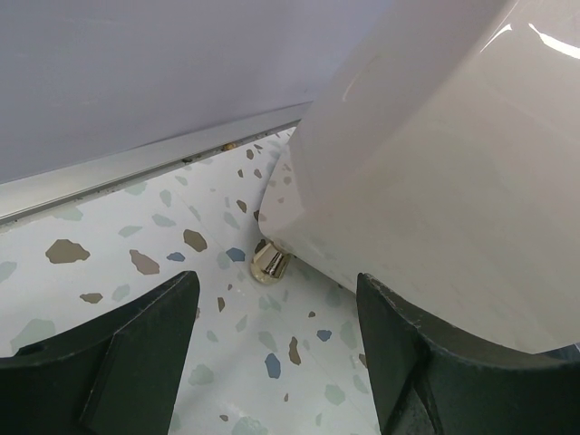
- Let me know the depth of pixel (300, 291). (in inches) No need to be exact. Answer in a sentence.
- I'd say 11 inches.
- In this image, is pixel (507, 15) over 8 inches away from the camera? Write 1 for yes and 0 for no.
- 0
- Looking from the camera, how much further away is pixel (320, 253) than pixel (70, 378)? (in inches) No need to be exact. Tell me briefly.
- 6 inches, approximately.
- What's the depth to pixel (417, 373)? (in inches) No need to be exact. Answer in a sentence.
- I'd say 3 inches.
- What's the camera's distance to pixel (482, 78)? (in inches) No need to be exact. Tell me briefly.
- 5 inches from the camera.
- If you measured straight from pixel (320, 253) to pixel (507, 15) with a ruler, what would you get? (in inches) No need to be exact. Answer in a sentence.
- It's about 6 inches.
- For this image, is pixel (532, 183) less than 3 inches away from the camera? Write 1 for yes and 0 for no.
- 0
